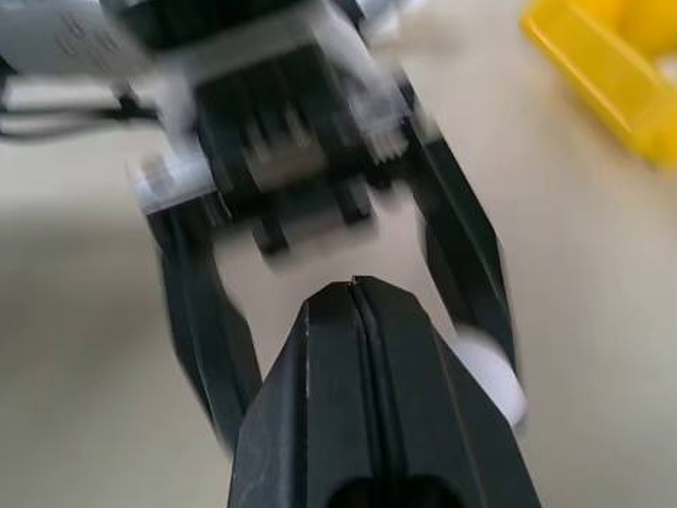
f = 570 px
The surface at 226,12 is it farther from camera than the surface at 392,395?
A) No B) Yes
B
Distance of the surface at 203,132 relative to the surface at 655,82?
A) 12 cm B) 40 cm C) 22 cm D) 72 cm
C
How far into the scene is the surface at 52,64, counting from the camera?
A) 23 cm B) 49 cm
A
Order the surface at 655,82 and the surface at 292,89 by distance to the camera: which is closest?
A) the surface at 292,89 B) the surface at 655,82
A
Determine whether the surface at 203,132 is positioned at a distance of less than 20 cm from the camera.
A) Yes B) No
A
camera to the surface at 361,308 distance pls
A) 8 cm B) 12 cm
A
